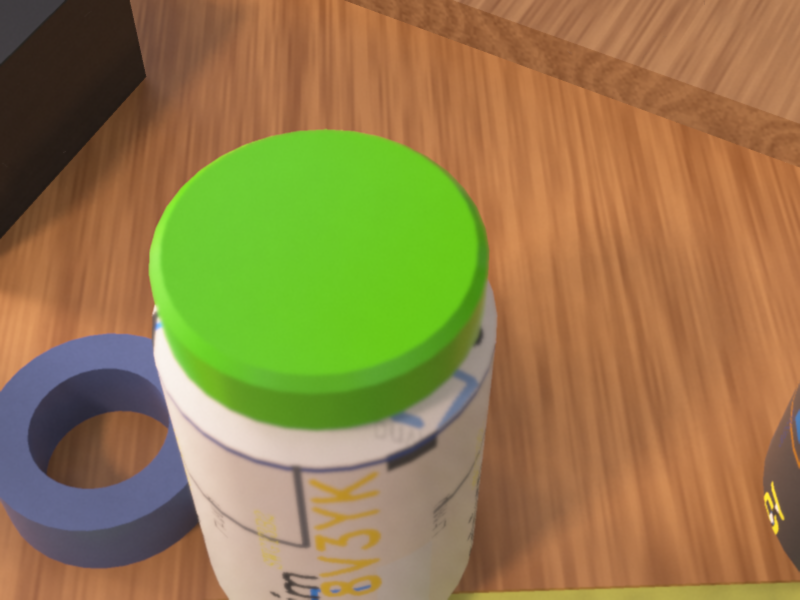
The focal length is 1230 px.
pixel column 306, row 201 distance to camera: 20.7 centimetres.
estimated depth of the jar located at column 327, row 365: 18.7 centimetres.
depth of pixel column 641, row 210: 34.6 centimetres.
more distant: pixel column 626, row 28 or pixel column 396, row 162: Pixel column 626, row 28.
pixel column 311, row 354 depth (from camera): 18.8 centimetres.
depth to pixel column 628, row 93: 36.8 centimetres.
